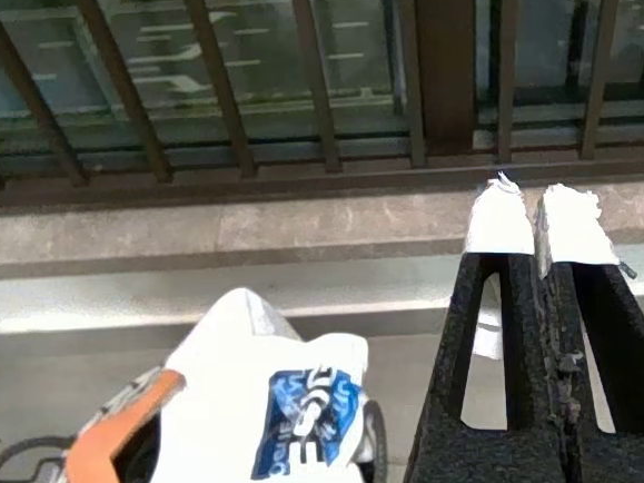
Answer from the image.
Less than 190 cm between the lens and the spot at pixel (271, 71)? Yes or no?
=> yes
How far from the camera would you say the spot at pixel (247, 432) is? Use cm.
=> roughly 84.7 cm
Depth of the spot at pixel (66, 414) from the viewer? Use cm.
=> roughly 133.2 cm
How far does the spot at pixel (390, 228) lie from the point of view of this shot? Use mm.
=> roughly 1102 mm
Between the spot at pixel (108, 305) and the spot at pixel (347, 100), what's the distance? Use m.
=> roughly 0.553 m
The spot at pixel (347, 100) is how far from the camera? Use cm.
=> roughly 107.4 cm
